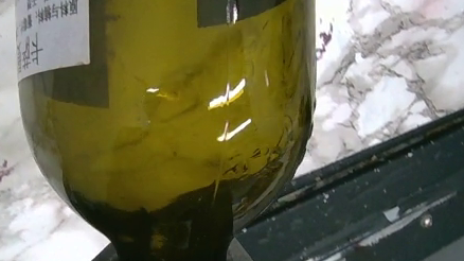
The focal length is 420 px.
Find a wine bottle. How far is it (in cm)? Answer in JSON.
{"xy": [165, 39], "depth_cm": 8.5}
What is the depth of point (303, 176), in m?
0.316
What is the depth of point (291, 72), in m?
0.098
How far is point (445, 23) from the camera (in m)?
0.315
